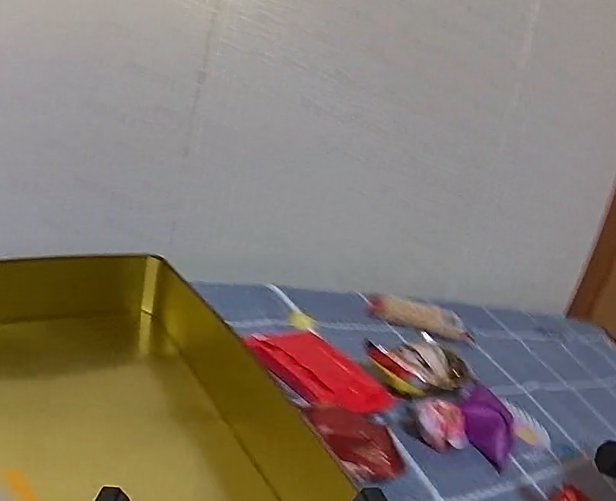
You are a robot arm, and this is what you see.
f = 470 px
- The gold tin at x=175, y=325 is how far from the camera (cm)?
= 31
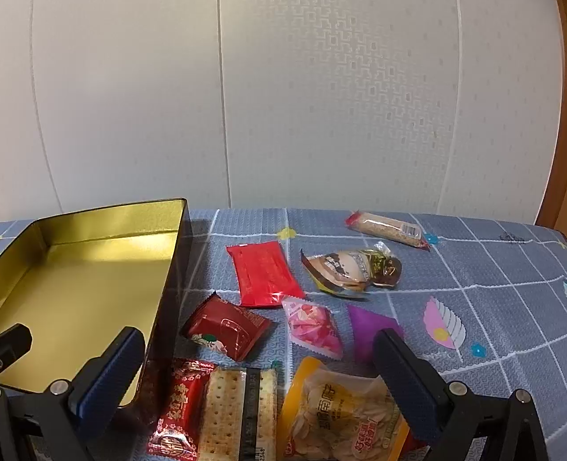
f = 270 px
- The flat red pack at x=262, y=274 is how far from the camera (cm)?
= 26
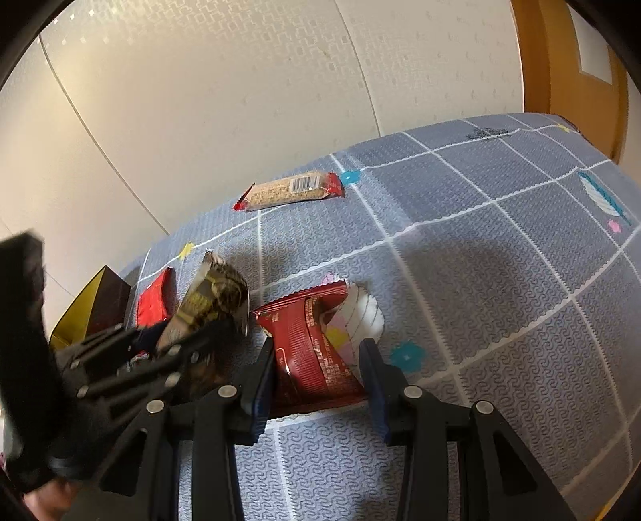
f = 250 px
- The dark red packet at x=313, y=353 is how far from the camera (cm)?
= 9
